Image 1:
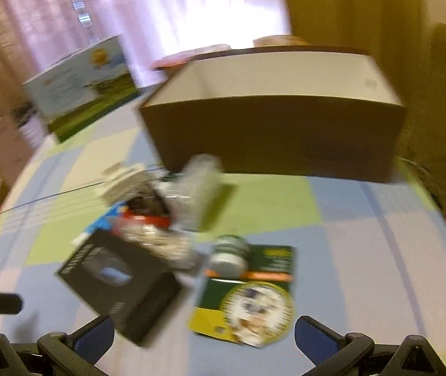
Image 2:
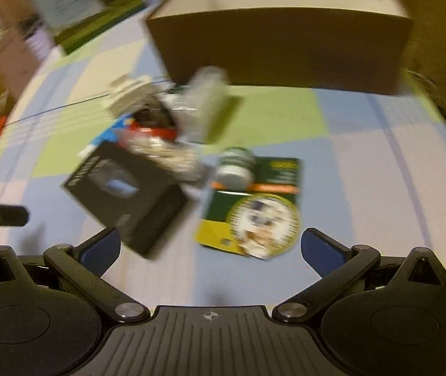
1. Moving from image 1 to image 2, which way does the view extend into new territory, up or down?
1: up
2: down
2: down
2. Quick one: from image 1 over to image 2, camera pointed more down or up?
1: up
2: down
2: down
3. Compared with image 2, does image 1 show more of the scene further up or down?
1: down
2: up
2: up
